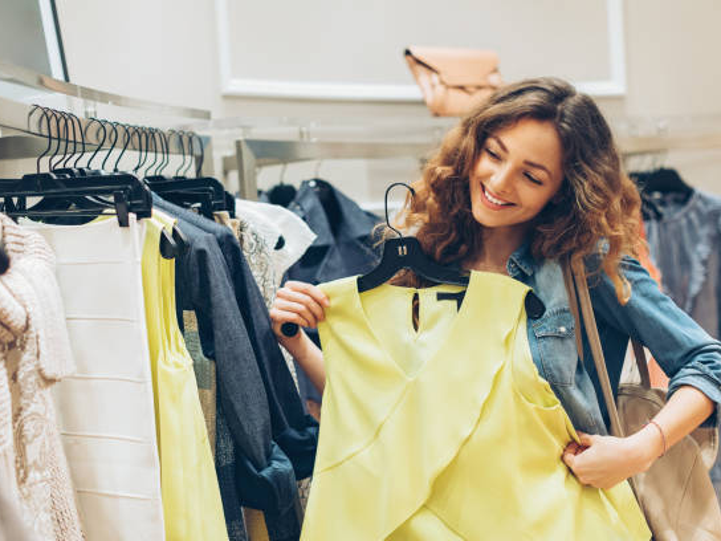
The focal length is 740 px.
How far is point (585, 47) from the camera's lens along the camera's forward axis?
2.82m

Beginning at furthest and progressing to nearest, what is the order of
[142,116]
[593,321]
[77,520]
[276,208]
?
[142,116]
[276,208]
[593,321]
[77,520]

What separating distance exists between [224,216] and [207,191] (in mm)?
55

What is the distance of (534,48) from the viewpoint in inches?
109

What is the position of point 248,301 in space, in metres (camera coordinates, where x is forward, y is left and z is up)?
(1.22, 0.18, -0.05)

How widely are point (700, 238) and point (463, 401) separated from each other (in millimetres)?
1449

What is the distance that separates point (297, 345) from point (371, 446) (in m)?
0.24

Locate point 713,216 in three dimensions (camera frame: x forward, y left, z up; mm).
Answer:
(2242, -1070, 163)

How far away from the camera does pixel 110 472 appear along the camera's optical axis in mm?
1018

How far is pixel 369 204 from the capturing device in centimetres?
263

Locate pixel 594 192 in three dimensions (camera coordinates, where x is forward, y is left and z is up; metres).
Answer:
(1.20, -0.38, 0.13)

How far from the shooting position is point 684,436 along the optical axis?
1223 millimetres

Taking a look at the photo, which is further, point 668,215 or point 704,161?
point 704,161

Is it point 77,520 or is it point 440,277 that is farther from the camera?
point 440,277

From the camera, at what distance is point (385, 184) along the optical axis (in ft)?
8.78

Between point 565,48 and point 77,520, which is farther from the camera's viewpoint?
point 565,48

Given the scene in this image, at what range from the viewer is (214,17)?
92.9 inches

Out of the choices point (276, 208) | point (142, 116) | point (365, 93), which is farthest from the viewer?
point (365, 93)

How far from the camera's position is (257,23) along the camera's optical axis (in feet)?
7.93

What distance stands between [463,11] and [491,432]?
1.99 m

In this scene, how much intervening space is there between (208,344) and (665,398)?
795mm

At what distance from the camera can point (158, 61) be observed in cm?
227

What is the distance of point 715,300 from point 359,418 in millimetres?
1513
